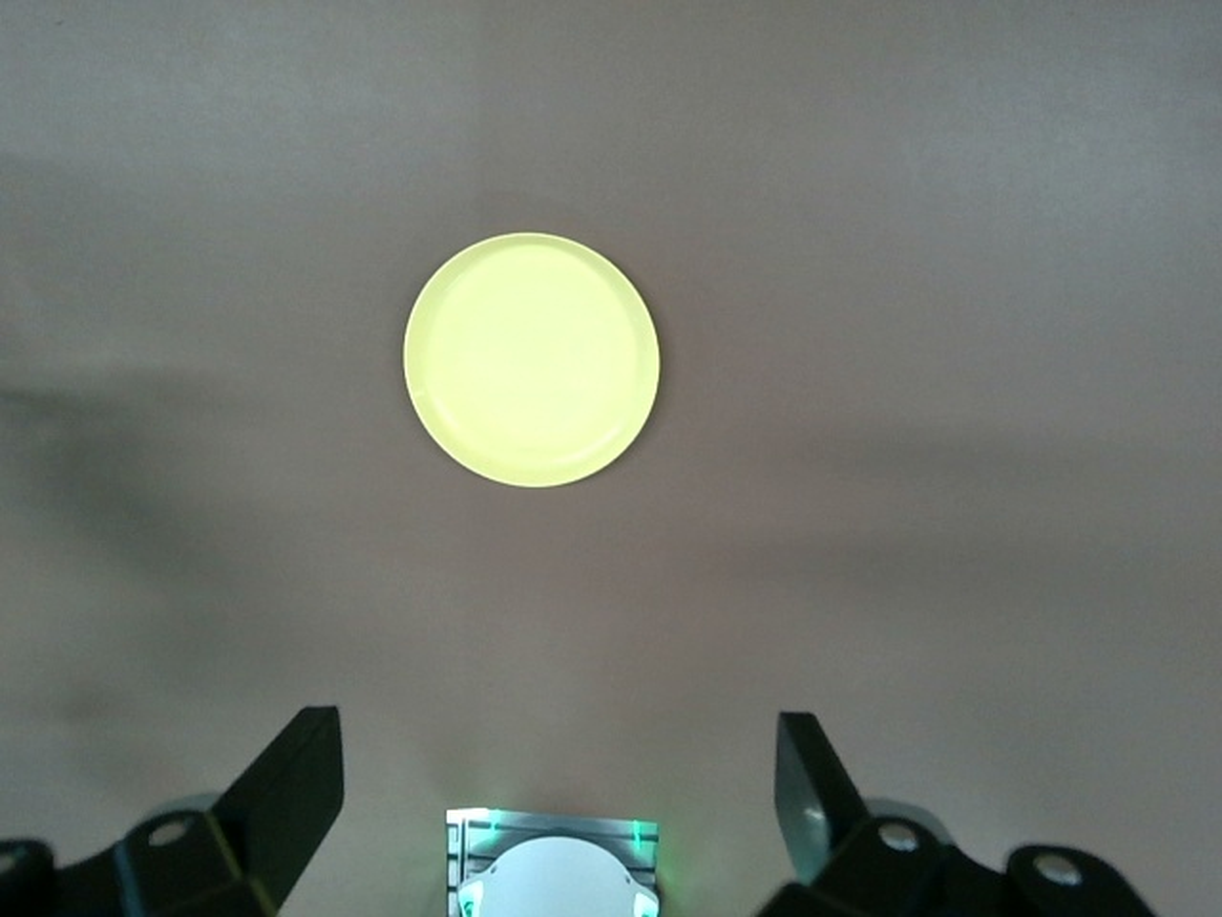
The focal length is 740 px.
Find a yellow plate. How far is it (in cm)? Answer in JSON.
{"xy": [531, 362], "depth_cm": 54.9}
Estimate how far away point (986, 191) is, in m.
0.51
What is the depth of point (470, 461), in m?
0.56
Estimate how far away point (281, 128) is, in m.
0.51
